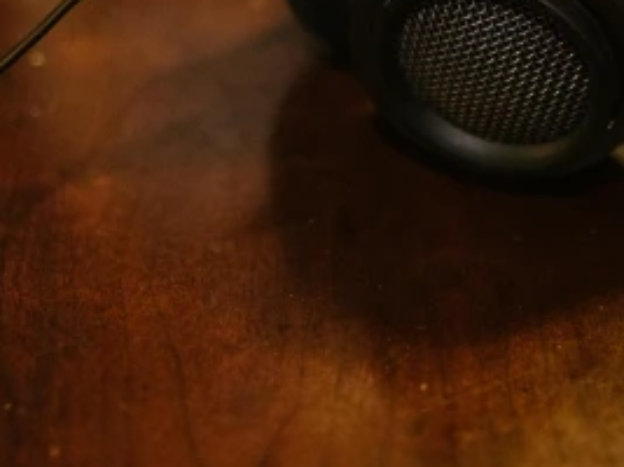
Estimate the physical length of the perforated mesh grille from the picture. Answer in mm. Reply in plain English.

Probably 52 millimetres.

